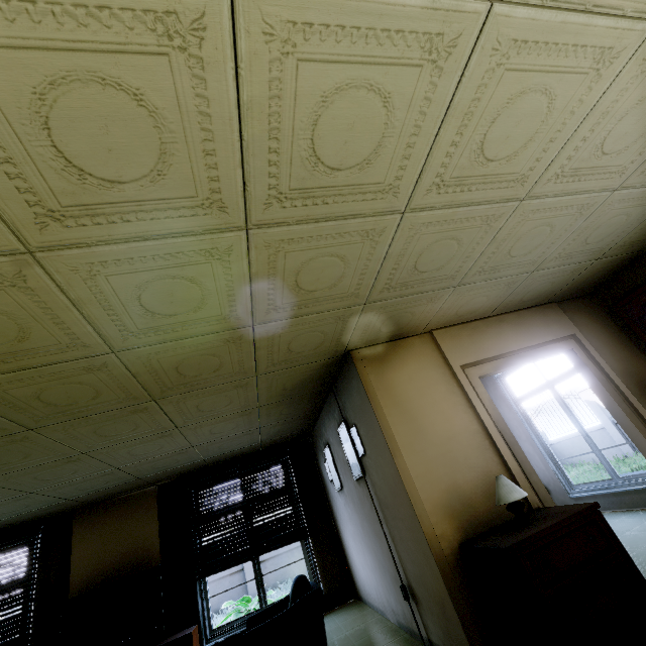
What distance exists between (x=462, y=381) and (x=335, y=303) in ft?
6.16

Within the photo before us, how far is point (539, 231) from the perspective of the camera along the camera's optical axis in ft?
9.24

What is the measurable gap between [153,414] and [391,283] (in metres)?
2.78

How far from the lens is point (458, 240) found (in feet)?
8.32

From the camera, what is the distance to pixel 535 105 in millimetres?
1715

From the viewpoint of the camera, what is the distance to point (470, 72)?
4.78ft

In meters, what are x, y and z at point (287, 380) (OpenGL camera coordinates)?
(-0.42, -0.67, -3.80)

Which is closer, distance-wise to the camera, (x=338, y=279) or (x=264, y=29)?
(x=264, y=29)

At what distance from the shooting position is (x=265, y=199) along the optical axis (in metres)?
1.67

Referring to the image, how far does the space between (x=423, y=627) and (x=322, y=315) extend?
10.6 feet

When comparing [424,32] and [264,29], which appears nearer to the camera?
[264,29]

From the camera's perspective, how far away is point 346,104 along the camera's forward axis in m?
1.40

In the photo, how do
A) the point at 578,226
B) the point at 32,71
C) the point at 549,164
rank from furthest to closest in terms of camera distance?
the point at 578,226, the point at 549,164, the point at 32,71

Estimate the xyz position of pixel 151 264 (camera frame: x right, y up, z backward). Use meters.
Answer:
(-0.94, 0.32, -1.78)

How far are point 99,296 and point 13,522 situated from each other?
5861 millimetres

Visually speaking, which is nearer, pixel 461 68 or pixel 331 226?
pixel 461 68

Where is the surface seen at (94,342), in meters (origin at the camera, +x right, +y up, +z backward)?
(-1.53, -0.13, -2.17)

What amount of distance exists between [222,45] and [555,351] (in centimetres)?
459

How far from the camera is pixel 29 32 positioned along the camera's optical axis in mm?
944

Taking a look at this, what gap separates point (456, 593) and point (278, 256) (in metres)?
2.95

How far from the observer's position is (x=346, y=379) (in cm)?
391

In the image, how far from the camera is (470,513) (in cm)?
291

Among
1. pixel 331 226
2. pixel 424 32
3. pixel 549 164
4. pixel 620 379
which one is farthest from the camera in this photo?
pixel 620 379
